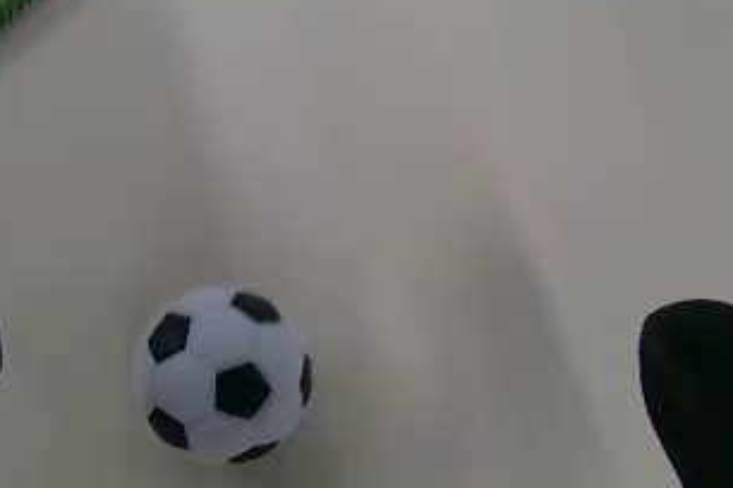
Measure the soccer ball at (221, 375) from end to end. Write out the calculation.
Actual size ≈ 2.4 cm
Endpoints: (135, 375), (310, 375)
Size in pixels = 310 - 135 = 175 px
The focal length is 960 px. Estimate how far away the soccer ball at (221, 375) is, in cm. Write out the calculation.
Distance from the camera = focal length × actual size / size in pixels = 960 × 2.4 / 175 = 13.2 cm
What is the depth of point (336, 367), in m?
0.140
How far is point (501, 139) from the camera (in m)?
0.162
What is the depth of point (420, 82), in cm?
16.9
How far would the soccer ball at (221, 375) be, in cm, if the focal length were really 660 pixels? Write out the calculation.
Distance from the camera = focal length × actual size / size in pixels = 660 × 2.4 / 175 = 9.1 cm
